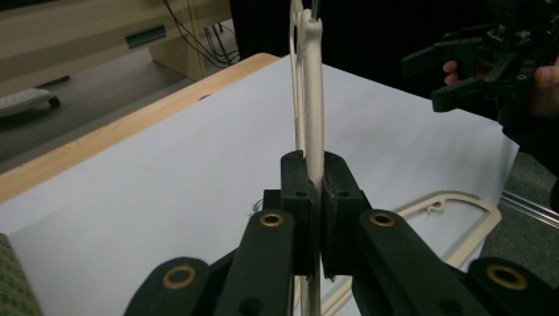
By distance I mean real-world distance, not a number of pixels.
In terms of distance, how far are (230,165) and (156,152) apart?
0.124m

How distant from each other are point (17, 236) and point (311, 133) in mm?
419

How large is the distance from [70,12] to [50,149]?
646 mm

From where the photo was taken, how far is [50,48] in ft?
3.867

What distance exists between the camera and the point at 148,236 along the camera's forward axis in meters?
0.337

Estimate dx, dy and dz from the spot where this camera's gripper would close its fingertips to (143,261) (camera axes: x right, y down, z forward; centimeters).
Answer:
(-16.1, 10.7, 20.1)

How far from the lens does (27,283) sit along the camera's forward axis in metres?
0.293

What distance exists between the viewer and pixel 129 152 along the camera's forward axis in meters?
0.447

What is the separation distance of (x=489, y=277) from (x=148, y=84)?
203.1 centimetres

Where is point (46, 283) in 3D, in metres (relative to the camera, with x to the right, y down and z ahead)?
(-0.243, 0.131, 0.296)

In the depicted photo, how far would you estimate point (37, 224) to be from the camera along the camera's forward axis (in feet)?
1.149

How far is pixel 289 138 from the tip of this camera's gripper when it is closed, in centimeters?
35.6

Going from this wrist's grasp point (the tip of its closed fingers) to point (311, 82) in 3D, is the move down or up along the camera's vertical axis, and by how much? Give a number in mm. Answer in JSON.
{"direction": "up", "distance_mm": 30}

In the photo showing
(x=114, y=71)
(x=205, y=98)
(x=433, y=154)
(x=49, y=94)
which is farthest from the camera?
(x=114, y=71)

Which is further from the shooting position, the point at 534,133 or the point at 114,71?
the point at 114,71

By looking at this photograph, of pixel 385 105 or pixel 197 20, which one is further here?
pixel 197 20

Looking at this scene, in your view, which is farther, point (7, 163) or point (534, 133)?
point (7, 163)

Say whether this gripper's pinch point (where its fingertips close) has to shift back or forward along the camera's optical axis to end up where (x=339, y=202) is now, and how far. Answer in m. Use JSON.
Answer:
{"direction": "back", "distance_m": 0.035}

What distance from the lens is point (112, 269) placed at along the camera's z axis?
308 mm

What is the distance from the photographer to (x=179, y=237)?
33.6 cm

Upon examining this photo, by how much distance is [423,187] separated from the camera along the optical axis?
387 millimetres

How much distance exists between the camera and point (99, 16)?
1.252 meters

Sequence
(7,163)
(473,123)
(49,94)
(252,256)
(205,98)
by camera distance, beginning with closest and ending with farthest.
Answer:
1. (252,256)
2. (473,123)
3. (205,98)
4. (7,163)
5. (49,94)

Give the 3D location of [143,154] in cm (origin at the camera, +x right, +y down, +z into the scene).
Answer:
(-21.2, -0.5, 44.2)

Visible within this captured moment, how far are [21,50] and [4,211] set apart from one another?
1.112 metres

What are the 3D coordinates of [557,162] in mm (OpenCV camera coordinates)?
(318, 5, 327)

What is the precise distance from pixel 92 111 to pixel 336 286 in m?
1.775
